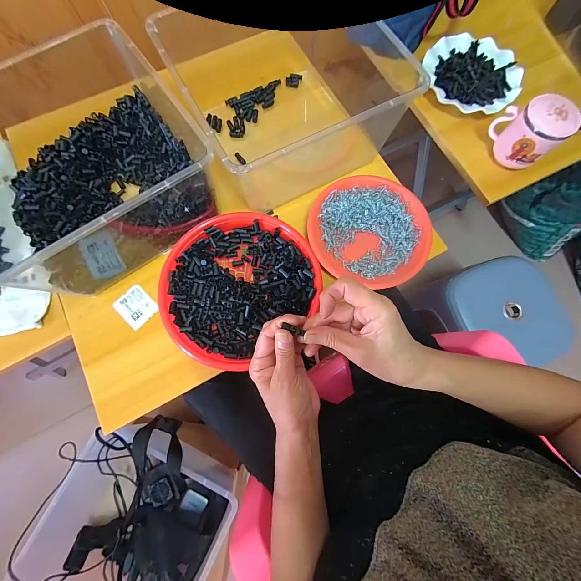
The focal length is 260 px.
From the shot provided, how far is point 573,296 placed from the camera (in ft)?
3.138

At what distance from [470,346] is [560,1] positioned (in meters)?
0.713

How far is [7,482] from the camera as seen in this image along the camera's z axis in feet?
2.817

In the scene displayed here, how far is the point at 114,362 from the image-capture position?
0.392 meters

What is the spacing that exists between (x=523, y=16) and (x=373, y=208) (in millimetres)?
581

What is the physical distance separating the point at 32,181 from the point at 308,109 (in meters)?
0.482

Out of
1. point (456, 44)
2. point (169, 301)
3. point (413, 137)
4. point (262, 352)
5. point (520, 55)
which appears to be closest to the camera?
point (262, 352)

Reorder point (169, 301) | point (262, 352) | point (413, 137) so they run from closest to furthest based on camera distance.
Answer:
point (262, 352)
point (169, 301)
point (413, 137)

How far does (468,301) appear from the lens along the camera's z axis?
81.5 cm

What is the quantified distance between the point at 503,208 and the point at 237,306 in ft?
3.375

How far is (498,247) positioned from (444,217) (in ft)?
0.718

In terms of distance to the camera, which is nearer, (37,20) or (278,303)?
(278,303)

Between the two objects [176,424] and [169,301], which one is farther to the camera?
[176,424]

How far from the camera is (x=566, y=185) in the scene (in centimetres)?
72.5

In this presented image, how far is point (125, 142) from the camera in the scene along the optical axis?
448 millimetres

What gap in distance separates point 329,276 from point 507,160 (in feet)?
1.250

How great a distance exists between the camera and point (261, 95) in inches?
19.67

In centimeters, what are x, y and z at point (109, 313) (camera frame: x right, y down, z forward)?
(-28.4, 3.5, 40.7)

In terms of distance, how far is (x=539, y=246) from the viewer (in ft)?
2.927

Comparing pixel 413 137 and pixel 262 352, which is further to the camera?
pixel 413 137

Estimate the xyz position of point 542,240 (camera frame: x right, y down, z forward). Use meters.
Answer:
(0.853, -0.171, 0.878)

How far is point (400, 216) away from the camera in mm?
431

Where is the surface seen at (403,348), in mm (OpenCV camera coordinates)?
(103, 53, 236)
